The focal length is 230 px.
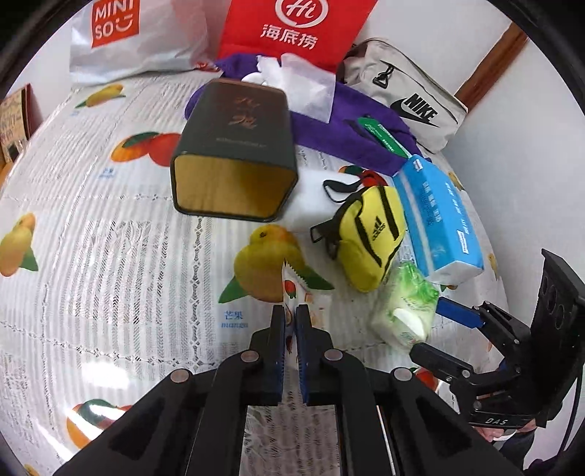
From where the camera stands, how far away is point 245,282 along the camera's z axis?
0.501ft

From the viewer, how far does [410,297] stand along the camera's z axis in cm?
16.7

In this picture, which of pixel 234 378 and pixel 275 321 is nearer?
pixel 234 378

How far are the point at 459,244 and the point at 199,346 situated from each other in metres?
0.248

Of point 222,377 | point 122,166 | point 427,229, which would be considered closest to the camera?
point 222,377

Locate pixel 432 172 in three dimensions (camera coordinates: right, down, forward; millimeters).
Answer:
(184, -105, 231)

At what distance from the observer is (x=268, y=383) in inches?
2.66

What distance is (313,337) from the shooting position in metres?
0.091

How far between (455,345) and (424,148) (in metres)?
0.473

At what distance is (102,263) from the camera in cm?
11.8

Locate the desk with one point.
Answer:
(109, 256)

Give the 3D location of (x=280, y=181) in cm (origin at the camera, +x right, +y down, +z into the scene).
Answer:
(-0.5, -4.6, 13.8)

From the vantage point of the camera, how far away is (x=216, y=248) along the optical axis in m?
0.156

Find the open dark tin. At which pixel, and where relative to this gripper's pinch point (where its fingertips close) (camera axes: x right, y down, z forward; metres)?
(234,161), offset (-0.031, -0.088, -0.012)

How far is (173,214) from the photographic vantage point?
0.154 metres

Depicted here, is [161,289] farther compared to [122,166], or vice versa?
[122,166]

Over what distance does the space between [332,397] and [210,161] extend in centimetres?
12.9

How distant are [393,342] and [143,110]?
0.362 m

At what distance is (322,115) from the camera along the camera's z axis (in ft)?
0.857
